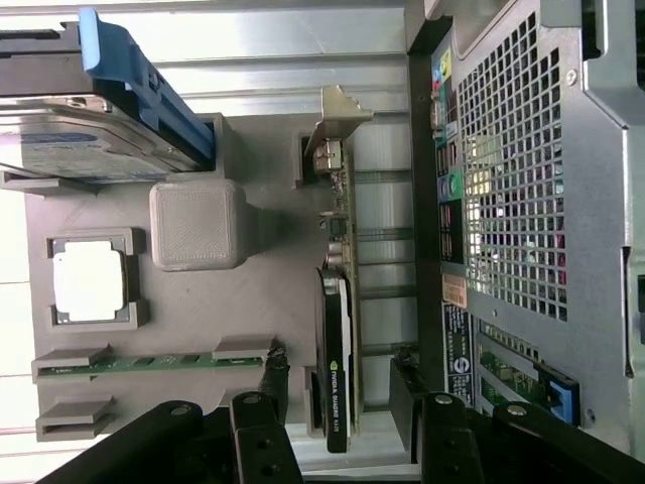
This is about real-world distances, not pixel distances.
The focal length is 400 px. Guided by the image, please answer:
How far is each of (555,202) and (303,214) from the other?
161 millimetres

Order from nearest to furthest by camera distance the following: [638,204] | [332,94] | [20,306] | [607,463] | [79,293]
[607,463] → [638,204] → [332,94] → [79,293] → [20,306]

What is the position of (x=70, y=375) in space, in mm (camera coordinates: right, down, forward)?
(-151, 78, 236)

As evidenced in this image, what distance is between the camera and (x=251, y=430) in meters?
0.088

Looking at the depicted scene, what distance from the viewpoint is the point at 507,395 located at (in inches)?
7.93

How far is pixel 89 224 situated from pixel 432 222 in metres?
0.225

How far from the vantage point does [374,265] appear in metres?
0.274

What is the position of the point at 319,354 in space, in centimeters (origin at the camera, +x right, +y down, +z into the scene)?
(-0.1, 5.6, 20.7)

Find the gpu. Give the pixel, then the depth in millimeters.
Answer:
(339, 353), 192 millimeters

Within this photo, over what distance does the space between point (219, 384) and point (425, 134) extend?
0.702 feet

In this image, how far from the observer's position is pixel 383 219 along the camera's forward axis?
273 mm

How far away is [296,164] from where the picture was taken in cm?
23.1

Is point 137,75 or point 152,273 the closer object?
point 137,75

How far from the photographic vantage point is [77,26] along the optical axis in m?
0.113

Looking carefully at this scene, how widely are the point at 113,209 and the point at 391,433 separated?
0.245 m

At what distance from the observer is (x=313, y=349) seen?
27.0 cm

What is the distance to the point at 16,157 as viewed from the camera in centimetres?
17.8

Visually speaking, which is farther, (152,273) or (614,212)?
(152,273)
